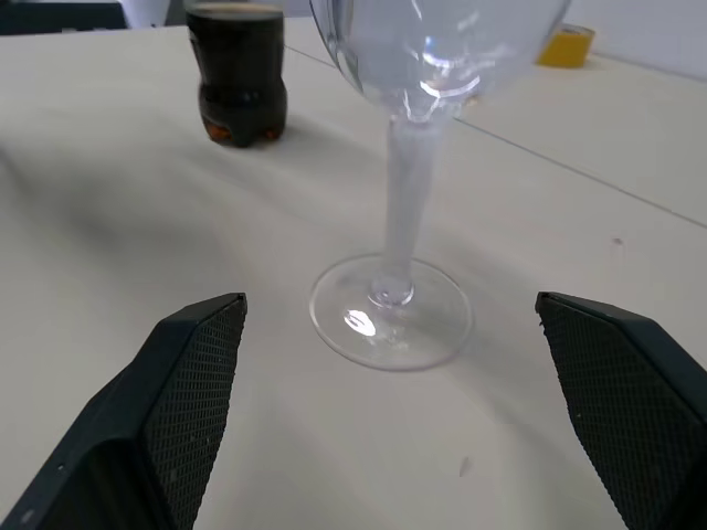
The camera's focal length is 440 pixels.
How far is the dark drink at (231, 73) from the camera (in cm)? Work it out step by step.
Actual span: about 5.8 cm
Opposite edges: (201, 75), (281, 72)
Span in the image = sqrt((281 - 201)^2 + (75 - 72)^2) = 80 px
Depth = focal length * actual span / span in the image = 440 * 5.8 / 80 = 31.9 cm
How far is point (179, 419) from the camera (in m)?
0.065
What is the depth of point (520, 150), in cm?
37.8
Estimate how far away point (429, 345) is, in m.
0.192
